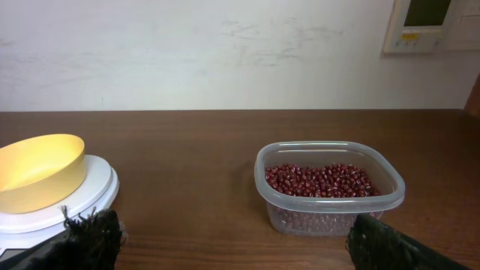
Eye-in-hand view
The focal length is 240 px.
If something struck the bowl at column 42, row 164 on its left as seen in the photo, would the bowl at column 42, row 164 move toward the edge or the middle of the frame? the middle
To find the scale at column 27, row 228 in a copy of this photo flipped top-to-bottom, should you look on the left or right? left
